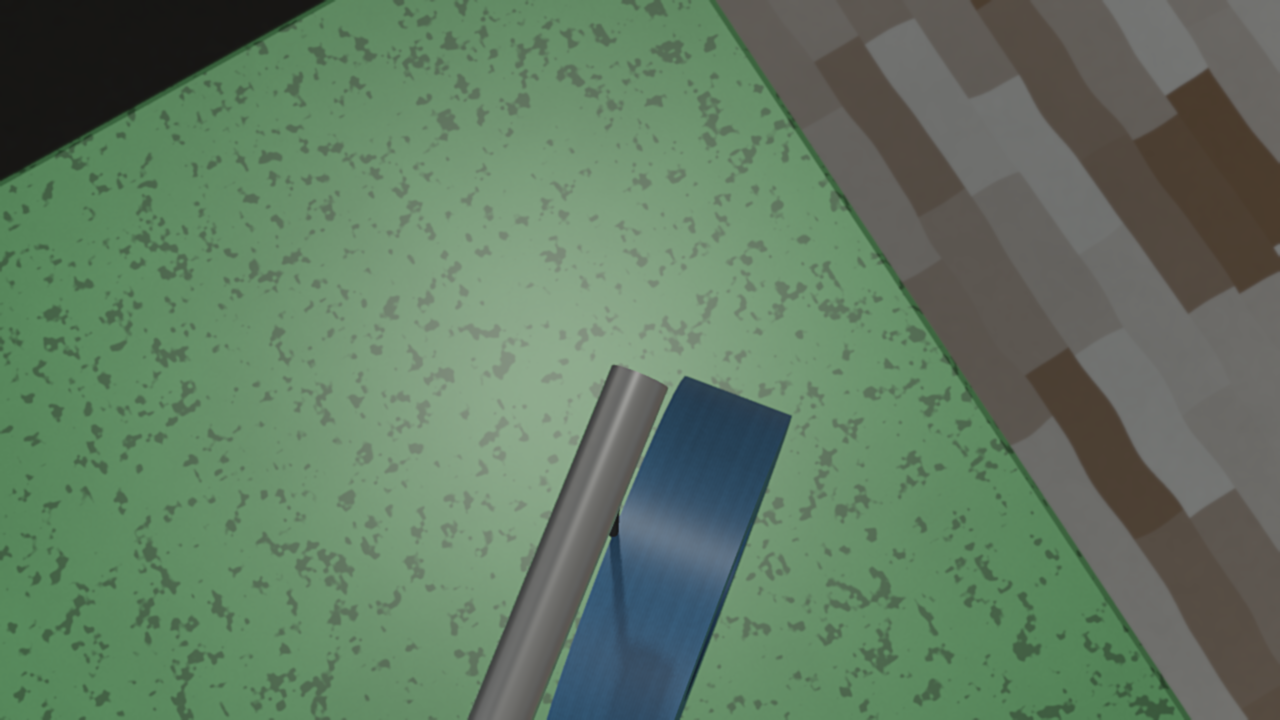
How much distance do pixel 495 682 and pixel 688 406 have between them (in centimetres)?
9.9

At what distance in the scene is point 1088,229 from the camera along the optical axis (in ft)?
4.31

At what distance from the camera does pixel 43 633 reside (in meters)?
0.61

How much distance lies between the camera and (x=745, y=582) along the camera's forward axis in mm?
614

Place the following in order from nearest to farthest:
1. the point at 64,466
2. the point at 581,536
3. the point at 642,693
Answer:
the point at 581,536, the point at 642,693, the point at 64,466

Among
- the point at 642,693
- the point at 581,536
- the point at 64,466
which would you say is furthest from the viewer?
the point at 64,466

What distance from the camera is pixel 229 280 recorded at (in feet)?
2.07

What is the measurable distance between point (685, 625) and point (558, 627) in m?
0.07

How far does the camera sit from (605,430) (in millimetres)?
342

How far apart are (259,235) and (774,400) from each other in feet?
0.42

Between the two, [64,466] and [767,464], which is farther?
[64,466]

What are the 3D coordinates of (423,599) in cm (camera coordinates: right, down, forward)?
(-5.0, 5.5, 61.2)

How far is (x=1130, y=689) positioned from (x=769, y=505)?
93 millimetres

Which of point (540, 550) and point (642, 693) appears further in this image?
point (642, 693)

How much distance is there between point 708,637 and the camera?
1.502ft

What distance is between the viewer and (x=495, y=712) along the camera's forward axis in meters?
0.34

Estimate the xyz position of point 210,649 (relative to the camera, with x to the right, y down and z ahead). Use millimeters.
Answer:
(-99, 67, 609)

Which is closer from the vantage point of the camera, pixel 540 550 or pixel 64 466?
pixel 540 550

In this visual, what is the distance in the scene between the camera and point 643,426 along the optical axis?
1.125 feet

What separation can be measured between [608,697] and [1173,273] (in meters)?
0.94

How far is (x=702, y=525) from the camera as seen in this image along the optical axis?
41.1 centimetres

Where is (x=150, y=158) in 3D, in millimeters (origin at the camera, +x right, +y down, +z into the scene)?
(-118, -49, 638)

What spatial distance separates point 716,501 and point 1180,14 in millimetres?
987
